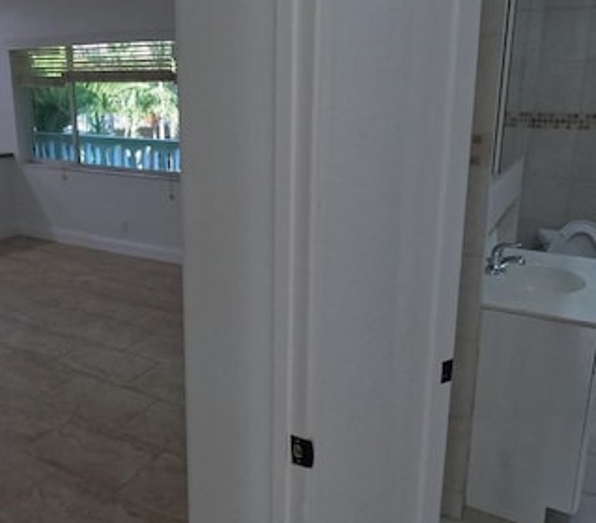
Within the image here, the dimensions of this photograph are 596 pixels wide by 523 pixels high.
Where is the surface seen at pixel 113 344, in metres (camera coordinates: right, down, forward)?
(-1.14, 0.50, 3.55)

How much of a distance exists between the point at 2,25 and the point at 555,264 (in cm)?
537

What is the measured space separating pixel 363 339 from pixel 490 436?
1239 millimetres

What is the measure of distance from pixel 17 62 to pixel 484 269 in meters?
5.13

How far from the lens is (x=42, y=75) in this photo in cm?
538

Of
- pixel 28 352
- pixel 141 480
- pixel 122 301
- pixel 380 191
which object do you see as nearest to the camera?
pixel 380 191

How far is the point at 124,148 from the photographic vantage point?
17.1 ft

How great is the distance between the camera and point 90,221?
5.50 metres

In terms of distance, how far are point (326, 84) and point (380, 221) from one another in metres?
0.33

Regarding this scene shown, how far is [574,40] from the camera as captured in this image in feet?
11.3

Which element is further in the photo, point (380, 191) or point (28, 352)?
point (28, 352)

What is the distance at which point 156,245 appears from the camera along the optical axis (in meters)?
5.22

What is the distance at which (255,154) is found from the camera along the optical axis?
38.6 inches

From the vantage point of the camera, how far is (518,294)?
2.17 m

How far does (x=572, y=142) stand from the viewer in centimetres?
360

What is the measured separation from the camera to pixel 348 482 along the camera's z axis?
1239 millimetres

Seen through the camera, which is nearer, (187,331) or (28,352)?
(187,331)

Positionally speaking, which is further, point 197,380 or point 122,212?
point 122,212

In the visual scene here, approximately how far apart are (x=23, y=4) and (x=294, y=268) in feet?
18.0

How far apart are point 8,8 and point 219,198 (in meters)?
5.49

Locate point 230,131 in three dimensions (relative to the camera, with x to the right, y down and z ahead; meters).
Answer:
(-0.12, -0.23, 0.99)

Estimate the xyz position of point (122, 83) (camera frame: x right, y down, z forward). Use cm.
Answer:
(-155, -158, 495)

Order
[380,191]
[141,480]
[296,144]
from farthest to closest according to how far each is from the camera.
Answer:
1. [141,480]
2. [380,191]
3. [296,144]
